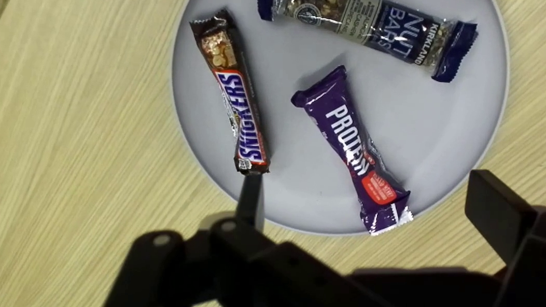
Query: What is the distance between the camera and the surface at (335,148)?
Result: 29.9 centimeters
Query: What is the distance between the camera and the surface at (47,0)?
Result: 32.0 centimeters
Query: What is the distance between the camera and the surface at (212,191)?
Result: 37.3 centimeters
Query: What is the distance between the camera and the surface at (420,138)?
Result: 31.3 centimeters
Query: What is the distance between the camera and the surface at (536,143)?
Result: 30.1 centimeters
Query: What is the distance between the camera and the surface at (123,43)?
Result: 32.5 centimeters
